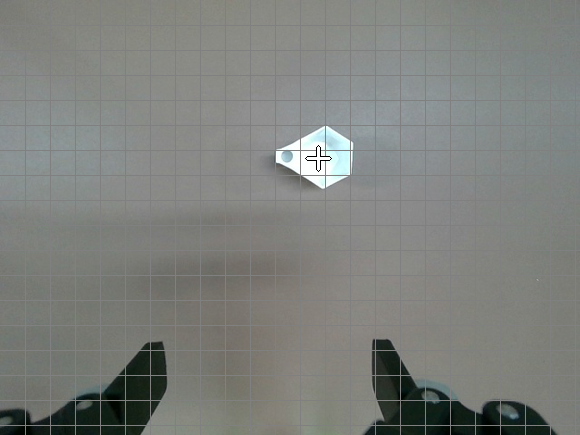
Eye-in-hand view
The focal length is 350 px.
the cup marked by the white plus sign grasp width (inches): 4
